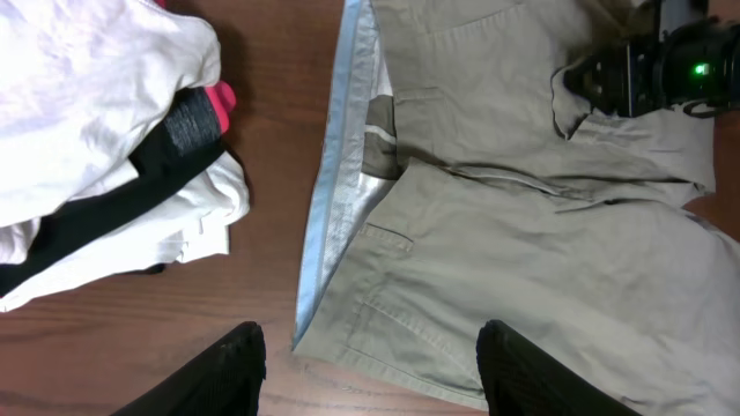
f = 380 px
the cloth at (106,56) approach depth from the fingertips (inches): 7.4
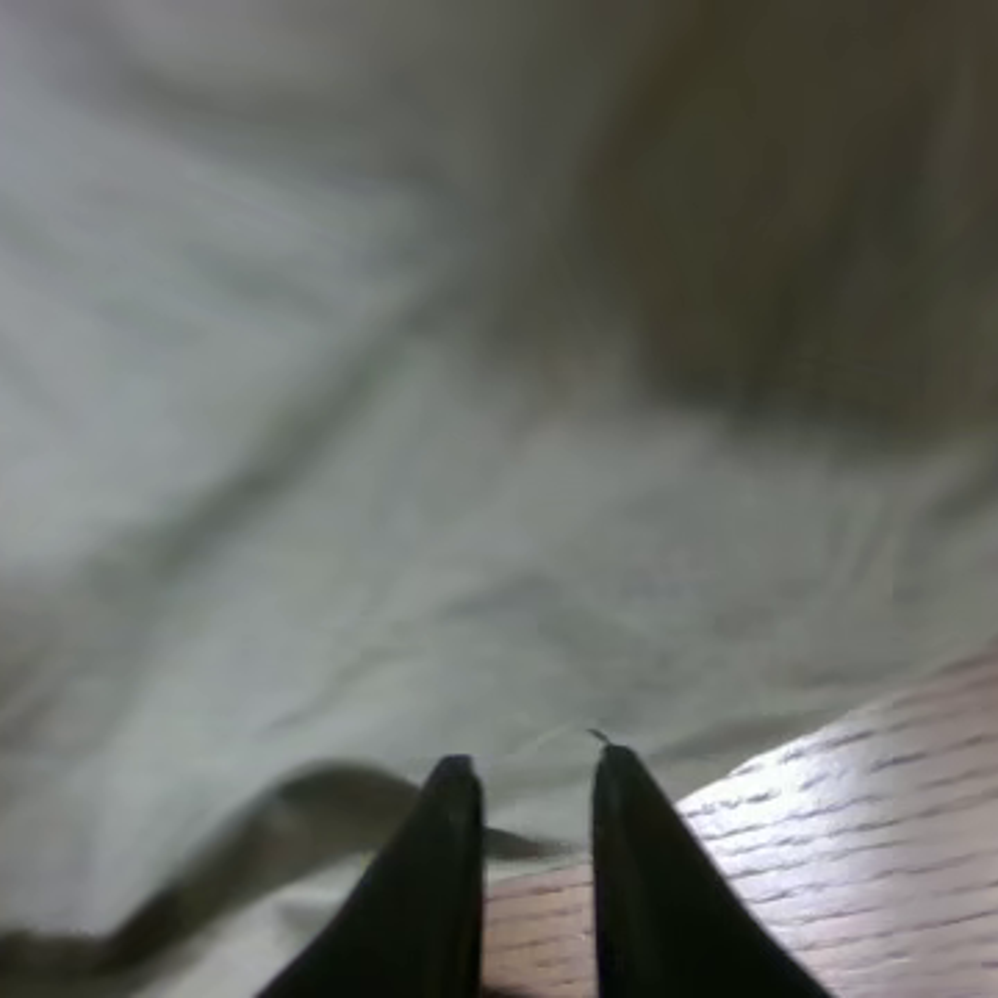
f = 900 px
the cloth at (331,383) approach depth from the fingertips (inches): 3.1
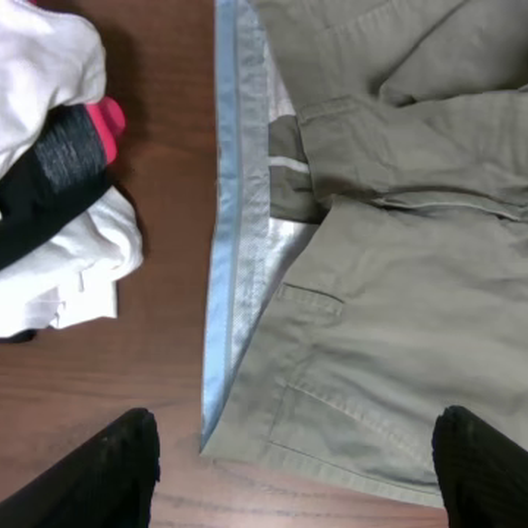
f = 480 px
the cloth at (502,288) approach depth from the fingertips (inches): 10.5
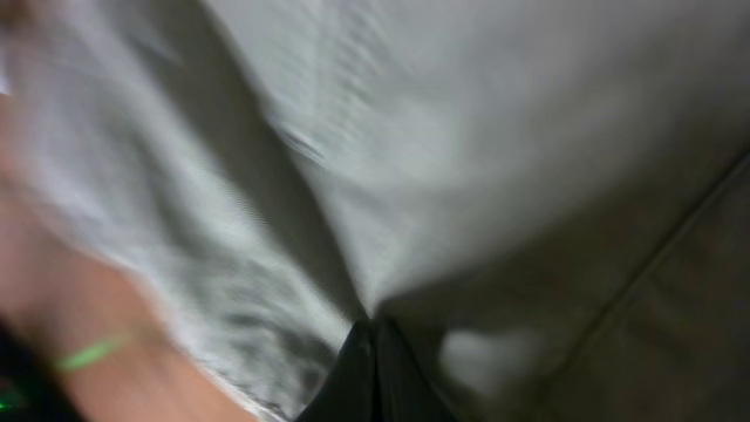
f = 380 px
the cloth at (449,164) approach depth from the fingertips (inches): 1.5
